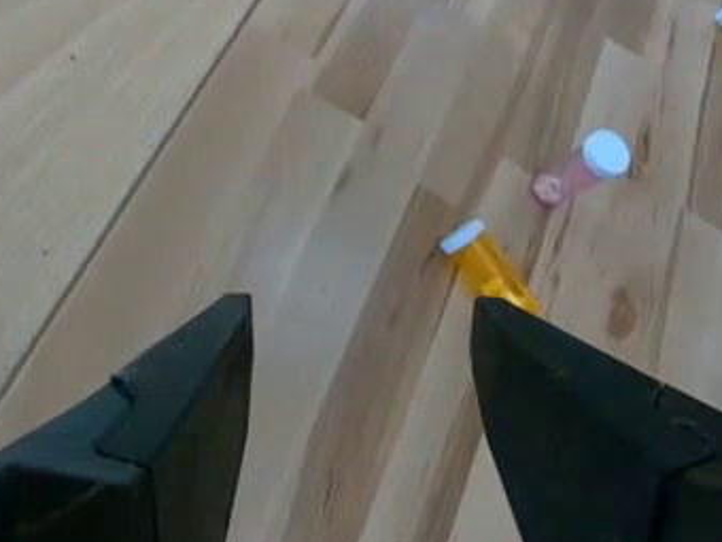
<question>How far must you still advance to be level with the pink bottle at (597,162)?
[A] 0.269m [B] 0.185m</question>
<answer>A</answer>
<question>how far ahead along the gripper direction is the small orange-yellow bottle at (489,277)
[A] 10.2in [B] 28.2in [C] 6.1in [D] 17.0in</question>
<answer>A</answer>
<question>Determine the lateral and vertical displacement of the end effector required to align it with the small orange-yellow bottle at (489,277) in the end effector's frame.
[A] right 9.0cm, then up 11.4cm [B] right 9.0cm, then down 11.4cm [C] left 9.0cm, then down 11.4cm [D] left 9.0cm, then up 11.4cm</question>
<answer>B</answer>
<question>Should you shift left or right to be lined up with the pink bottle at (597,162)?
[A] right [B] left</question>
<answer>A</answer>
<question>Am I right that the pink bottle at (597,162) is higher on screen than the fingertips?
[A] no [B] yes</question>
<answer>B</answer>
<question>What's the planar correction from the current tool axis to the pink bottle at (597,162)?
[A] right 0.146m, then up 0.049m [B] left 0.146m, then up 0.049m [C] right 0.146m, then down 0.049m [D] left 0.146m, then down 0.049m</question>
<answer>C</answer>
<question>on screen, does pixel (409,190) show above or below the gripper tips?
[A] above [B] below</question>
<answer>A</answer>
